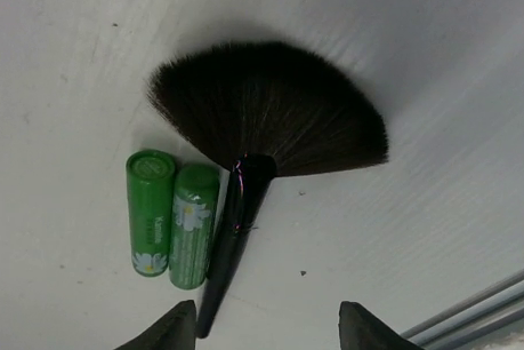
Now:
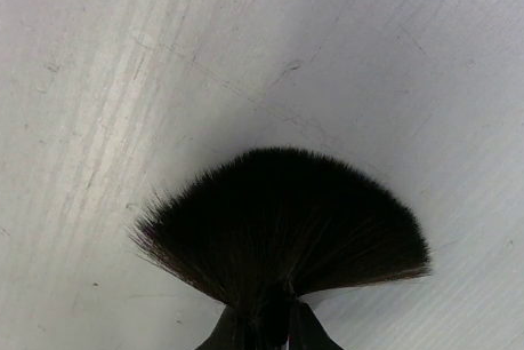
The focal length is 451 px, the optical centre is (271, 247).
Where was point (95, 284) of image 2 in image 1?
[116, 23]
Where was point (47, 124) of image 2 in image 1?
out of view
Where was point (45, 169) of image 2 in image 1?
out of view
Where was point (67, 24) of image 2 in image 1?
out of view
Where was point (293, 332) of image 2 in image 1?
on the gripper
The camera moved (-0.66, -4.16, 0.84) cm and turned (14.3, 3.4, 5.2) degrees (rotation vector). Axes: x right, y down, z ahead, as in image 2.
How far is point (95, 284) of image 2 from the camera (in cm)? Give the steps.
Same point in image 1: (116, 23)
Lens distortion: small
Corrected for the turn = (116, 23) rotated by (-14.3, -3.4, -5.2) degrees = (86, 161)
Disparity in y = 161 − 284 = -123 px
Pixels from centre = 161 − 247 = -86 px
Depth = (focal length × move down − pixels from centre × move ahead) ÷ disparity = (451 × (-4.16) − (-86) × 0.84) ÷ (-123) = (-1876.16 − (-72.24)) ÷ (-123) = -1803.92 ÷ (-123) = 14.7 cm
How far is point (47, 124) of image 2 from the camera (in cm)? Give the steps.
Same point in image 1: out of view, so can't triangulate
Estimated depth ≈ 11.4 cm
